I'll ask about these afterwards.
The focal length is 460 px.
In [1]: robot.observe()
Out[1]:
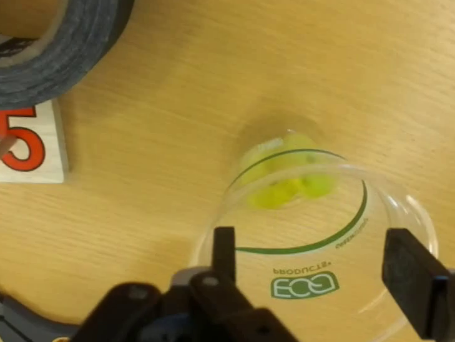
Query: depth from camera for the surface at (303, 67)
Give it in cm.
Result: 24.6
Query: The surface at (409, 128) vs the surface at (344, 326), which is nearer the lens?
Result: surface at (409, 128)
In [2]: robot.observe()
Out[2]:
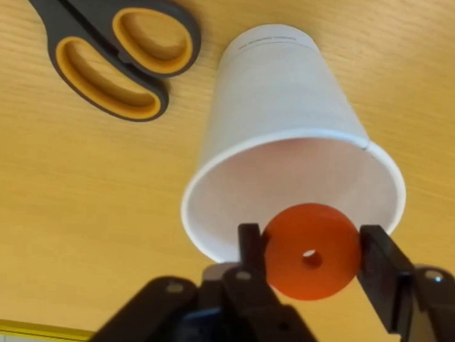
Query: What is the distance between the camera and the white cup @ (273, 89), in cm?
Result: 18.2
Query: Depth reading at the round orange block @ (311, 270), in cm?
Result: 16.9
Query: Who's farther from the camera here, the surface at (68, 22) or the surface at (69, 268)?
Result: surface at (69, 268)
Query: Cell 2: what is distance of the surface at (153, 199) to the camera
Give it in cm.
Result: 32.5
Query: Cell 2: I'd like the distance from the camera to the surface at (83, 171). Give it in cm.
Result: 30.6
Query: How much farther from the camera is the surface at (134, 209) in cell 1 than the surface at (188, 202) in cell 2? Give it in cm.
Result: 11.2
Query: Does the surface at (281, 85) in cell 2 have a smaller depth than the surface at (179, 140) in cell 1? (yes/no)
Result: yes
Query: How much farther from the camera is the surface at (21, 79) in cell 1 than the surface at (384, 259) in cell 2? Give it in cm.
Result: 5.7
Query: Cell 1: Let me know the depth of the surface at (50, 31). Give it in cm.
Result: 19.0
